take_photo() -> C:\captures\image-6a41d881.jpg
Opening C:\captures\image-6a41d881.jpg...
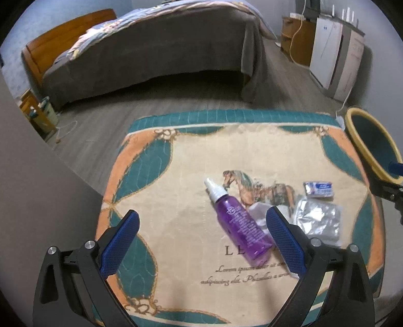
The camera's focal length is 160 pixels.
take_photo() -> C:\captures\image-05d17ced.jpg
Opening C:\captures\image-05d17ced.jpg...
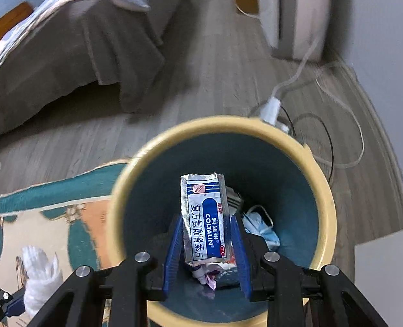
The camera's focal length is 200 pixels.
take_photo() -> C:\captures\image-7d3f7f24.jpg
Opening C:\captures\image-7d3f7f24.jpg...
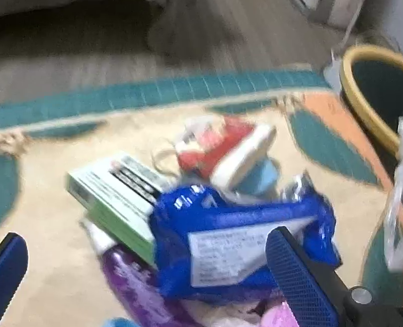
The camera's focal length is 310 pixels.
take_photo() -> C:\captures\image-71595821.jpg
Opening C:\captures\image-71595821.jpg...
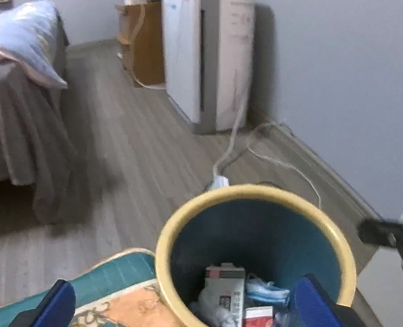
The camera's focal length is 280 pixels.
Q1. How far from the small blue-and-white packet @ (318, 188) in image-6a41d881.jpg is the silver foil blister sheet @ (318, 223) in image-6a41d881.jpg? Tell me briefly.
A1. approx 0.057 meters

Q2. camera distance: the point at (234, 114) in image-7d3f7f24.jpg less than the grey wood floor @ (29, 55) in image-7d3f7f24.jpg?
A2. yes

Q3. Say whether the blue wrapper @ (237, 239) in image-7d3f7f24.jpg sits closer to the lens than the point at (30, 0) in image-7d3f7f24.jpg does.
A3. yes

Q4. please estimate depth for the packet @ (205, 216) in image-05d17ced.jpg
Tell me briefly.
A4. 0.115 meters.

